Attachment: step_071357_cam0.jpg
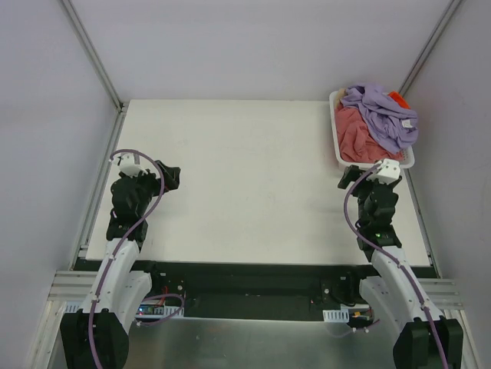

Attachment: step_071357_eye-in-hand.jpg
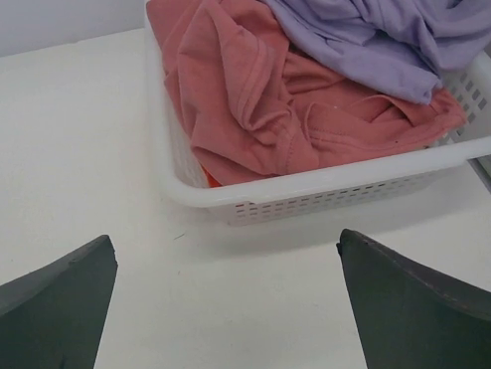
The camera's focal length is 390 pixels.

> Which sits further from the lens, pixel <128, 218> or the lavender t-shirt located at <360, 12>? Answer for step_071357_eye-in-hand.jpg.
Of the lavender t-shirt located at <360, 12> and pixel <128, 218>, the camera is farther from pixel <128, 218>.
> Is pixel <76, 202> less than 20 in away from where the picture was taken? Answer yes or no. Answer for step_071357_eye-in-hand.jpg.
Yes
